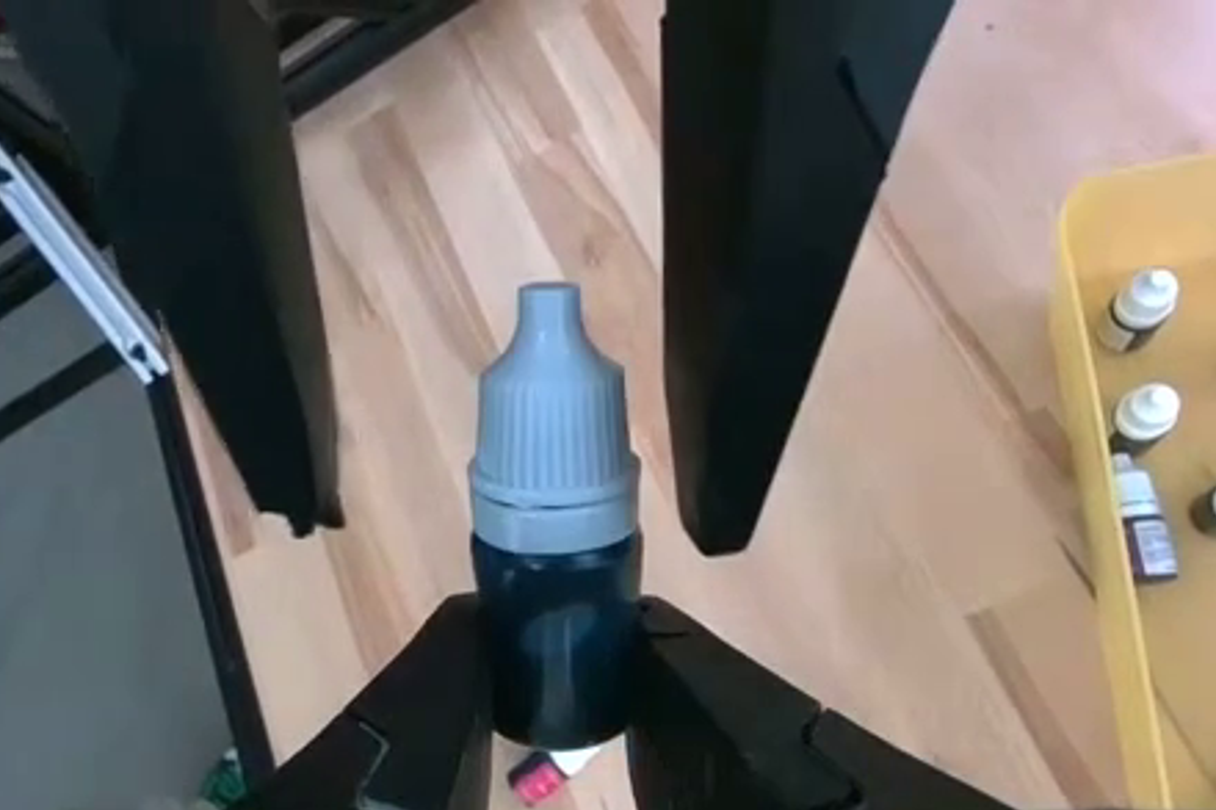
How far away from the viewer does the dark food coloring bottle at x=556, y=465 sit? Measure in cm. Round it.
9 cm, roughly.

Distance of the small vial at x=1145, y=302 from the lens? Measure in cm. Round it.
The depth is 32 cm.

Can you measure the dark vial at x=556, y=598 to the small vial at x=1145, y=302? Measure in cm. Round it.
Around 34 cm, point to point.

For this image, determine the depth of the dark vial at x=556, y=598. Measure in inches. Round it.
3 in from the camera.

